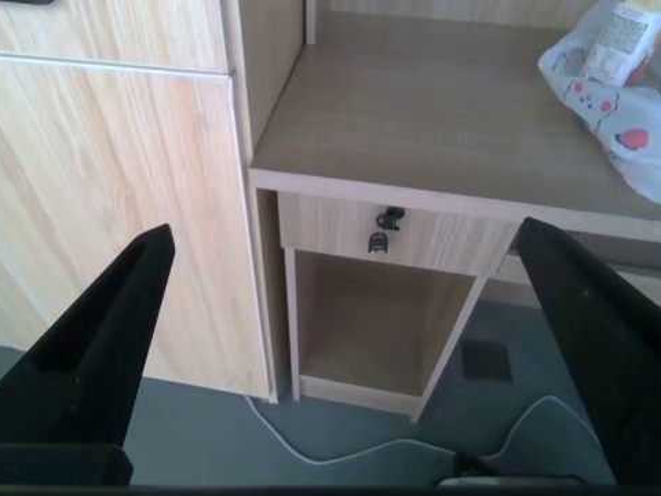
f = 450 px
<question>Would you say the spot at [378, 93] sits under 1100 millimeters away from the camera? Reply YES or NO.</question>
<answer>YES</answer>
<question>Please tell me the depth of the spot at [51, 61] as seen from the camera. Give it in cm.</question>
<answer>42.2 centimeters</answer>
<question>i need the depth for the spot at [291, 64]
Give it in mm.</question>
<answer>629 millimeters</answer>
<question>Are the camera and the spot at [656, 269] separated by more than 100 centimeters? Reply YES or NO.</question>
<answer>NO</answer>
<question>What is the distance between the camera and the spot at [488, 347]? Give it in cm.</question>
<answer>109.8 centimeters</answer>
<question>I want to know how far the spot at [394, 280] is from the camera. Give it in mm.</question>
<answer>1080 millimeters</answer>
